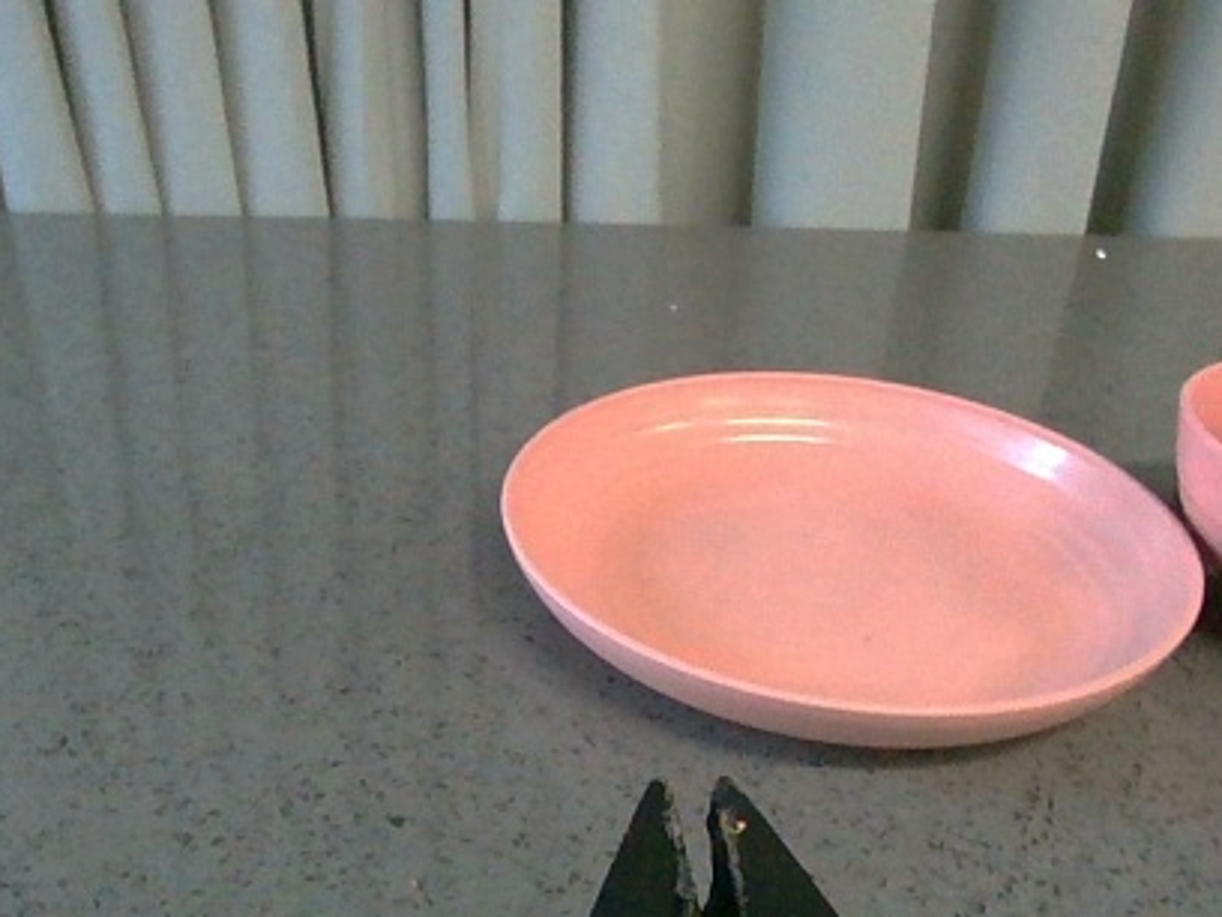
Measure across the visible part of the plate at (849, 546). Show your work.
True size ~ 18.0 cm
Edge pixels: (500, 498), (1193, 624)
Size in the image = sqrt((1193 - 500)**2 + (624 - 498)**2) = 704 px
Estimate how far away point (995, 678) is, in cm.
30.6
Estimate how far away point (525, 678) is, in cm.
31.0
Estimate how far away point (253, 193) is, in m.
0.72
